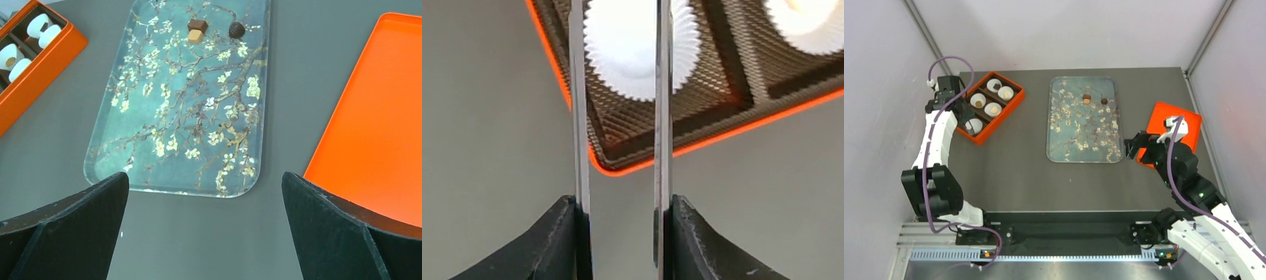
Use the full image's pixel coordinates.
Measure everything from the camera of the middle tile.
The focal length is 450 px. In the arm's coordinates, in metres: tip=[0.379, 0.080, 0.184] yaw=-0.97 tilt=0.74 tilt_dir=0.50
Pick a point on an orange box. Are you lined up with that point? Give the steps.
Orange box: pixel (627, 160)
Going straight down, the gripper lands at: (608, 152)
Error right in the picture ≈ 0.011 m
Error up in the picture ≈ -0.004 m
Picture right, in the arm's axes = (cos(yaw), sin(yaw)) = (cos(-0.97), sin(-0.97)) = (0.565, -0.825)
Picture up, in the arm's axes = (-sin(yaw), cos(yaw)) = (0.825, 0.565)
Move = error right × picture right + error up × picture up = 0.011 × (0.565, -0.825) + (-0.004) × (0.825, 0.565) = (0.003, -0.011) m
Goal = tip + move = (0.379, 0.080) + (0.003, -0.011) = (0.382, 0.069) m
Distance to move = √(0.003² + (-0.011)²) = 0.011 m
Lined up (within 0.02 m)? 0.011 < 0.02, so yes
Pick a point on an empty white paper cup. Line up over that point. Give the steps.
Empty white paper cup: pixel (633, 35)
Going straight down, the gripper lands at: (608, 152)
Error right in the picture ≈ 0.016 m
Error up in the picture ≈ 0.071 m
Picture right, in the arm's axes = (cos(yaw), sin(yaw)) = (cos(-0.97), sin(-0.97)) = (0.565, -0.825)
Picture up, in the arm's axes = (-sin(yaw), cos(yaw)) = (0.825, 0.565)
Move = error right × picture right + error up × picture up = 0.016 × (0.565, -0.825) + 0.071 × (0.825, 0.565) = (0.068, 0.027) m
Goal = tip + move = (0.379, 0.080) + (0.068, 0.027) = (0.447, 0.107) m
Distance to move = √(0.068² + 0.027²) = 0.073 m
Lined up to begin with (within 0.02 m)? 0.073 ≥ 0.02, so no
